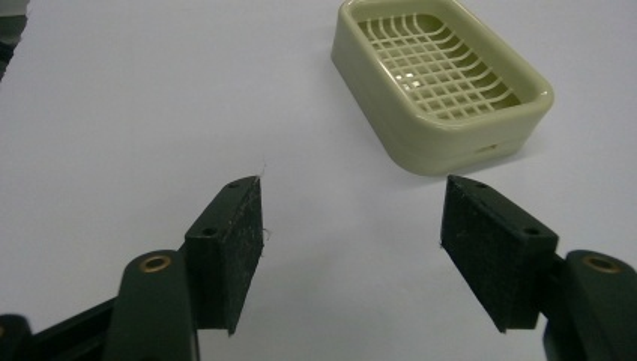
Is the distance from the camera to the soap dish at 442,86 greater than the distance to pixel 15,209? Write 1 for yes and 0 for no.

1

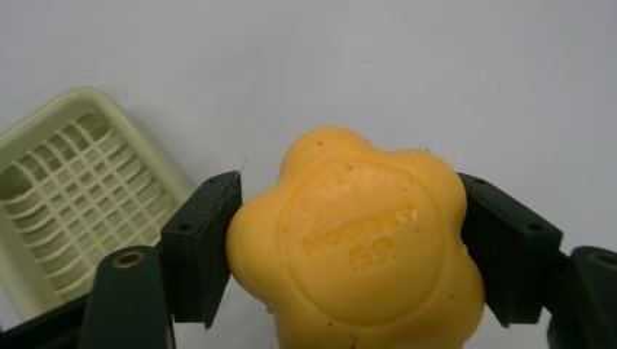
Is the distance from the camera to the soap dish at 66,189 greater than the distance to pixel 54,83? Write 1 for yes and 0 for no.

0

